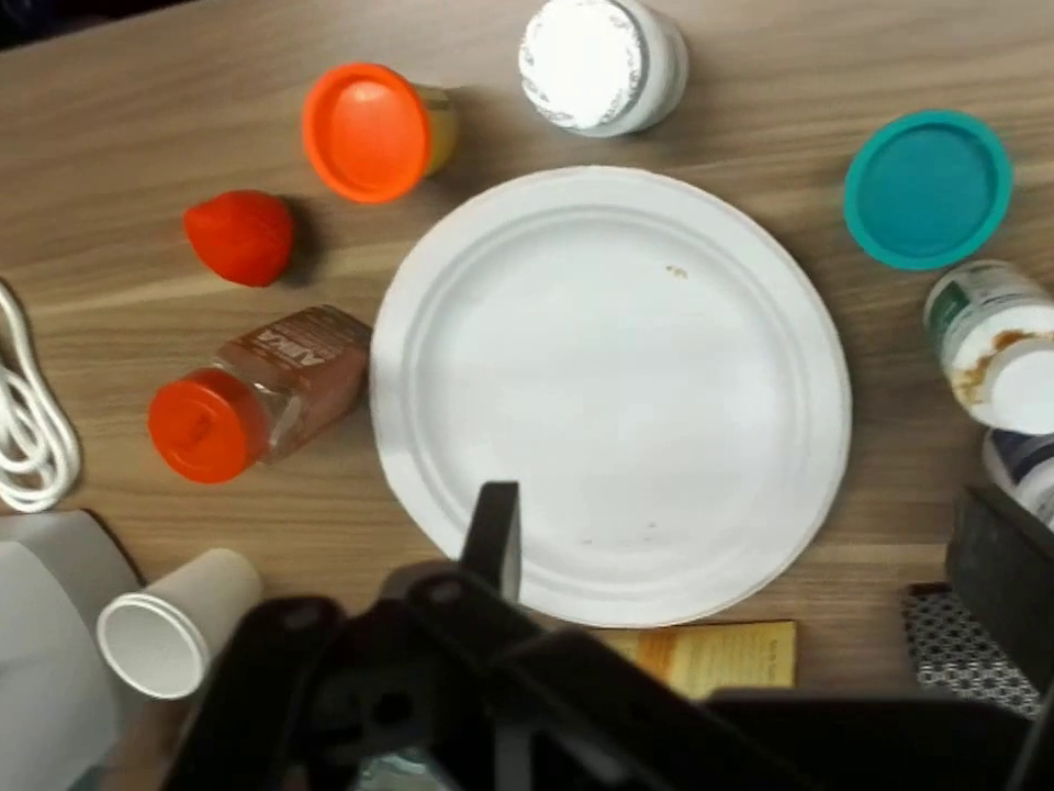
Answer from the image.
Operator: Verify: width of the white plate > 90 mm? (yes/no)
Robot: Yes
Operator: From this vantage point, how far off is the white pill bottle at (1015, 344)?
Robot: 243 mm
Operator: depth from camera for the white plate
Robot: 369 mm
